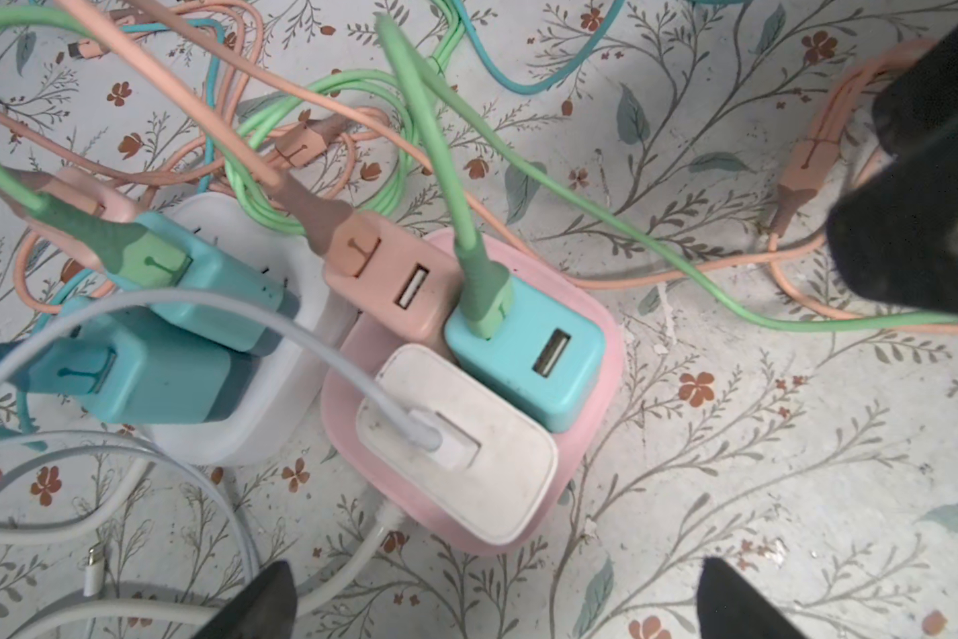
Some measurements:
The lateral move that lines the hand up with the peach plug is 27 mm to the left.
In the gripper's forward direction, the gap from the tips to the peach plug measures 58 mm.
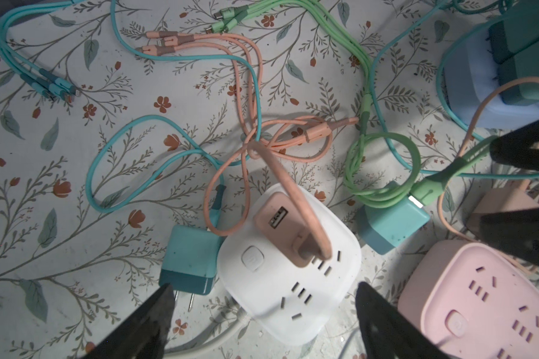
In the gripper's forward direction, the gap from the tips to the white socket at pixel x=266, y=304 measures 35 mm.
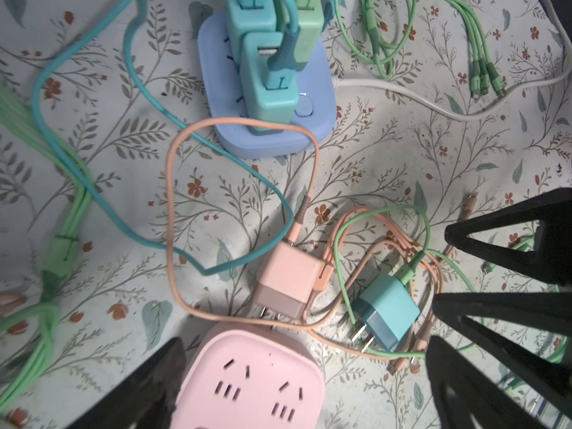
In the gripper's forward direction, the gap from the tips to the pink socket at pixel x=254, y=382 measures 39 mm.
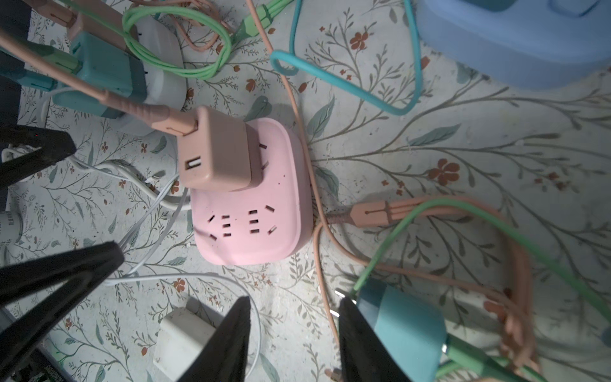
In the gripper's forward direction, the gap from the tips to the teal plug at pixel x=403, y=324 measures 10 mm.
